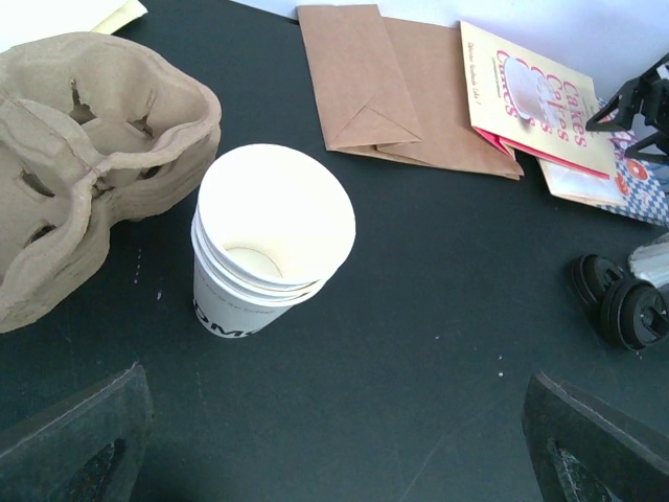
deeper object, point column 574, row 36 vs point column 185, row 280:
point column 574, row 36
deeper object, point column 164, row 217 vs point column 104, row 223:
point column 164, row 217
deeper object, point column 405, row 106 vs point column 323, row 372:
point column 405, row 106
point column 260, row 401 range from camera (cm):
31.1
